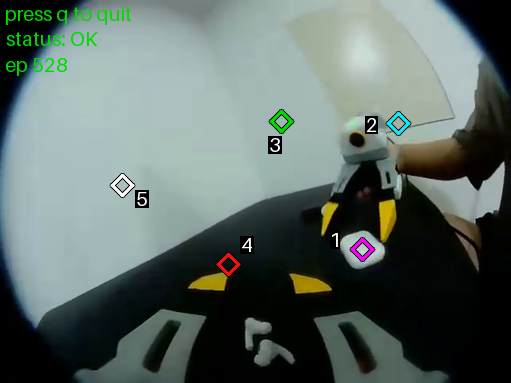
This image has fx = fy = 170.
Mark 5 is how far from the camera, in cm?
That's 40.6 cm.
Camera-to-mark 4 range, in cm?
26.6 cm.
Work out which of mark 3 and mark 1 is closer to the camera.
The closer one is mark 1.
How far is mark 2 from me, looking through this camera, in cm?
The camera is 46.7 cm from mark 2.
